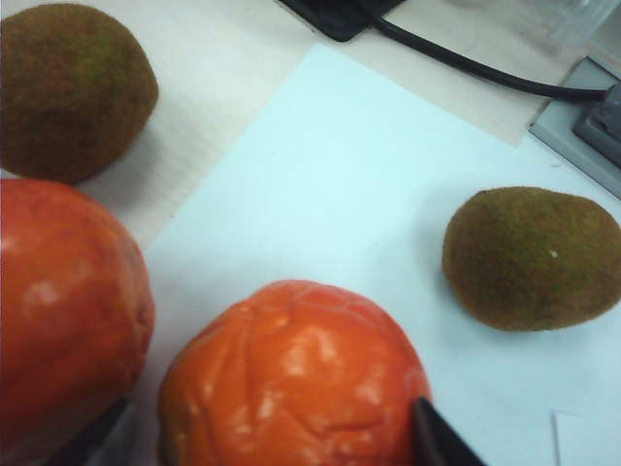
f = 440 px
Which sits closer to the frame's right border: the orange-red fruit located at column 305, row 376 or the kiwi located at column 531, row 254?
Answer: The kiwi
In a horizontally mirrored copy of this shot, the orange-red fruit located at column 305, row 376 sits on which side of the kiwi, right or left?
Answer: Right
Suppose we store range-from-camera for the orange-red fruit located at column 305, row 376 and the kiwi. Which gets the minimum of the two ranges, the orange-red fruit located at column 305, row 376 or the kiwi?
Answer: The orange-red fruit
